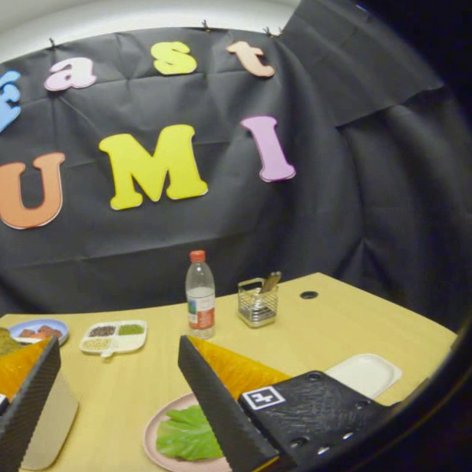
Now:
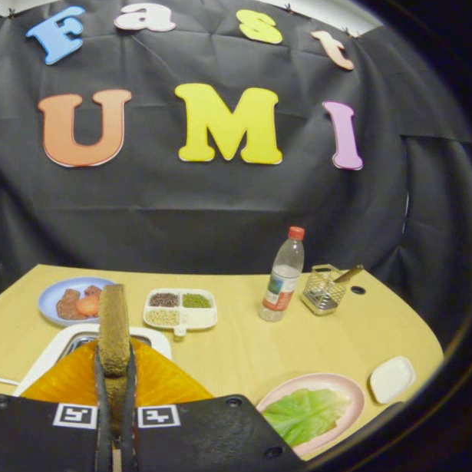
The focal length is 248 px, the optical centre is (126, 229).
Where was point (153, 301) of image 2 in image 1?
[92, 333]
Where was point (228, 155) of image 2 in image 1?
[155, 196]
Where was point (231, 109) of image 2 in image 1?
[151, 152]
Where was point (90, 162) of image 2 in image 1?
[38, 222]
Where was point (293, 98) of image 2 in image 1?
[211, 125]
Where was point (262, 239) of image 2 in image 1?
hidden
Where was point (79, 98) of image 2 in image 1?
[22, 165]
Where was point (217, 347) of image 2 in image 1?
[141, 366]
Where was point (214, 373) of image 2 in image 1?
[134, 387]
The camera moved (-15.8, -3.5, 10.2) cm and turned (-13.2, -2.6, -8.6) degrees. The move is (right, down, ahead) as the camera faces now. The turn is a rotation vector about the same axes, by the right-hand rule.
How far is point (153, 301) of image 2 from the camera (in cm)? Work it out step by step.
Match in image 1: (92, 333)
Lens distortion: too large to triangulate
Depth by eye ~ 56.1 cm
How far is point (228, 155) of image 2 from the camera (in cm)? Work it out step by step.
Match in image 1: (155, 196)
Lens distortion: too large to triangulate
Depth by eye ~ 72.9 cm
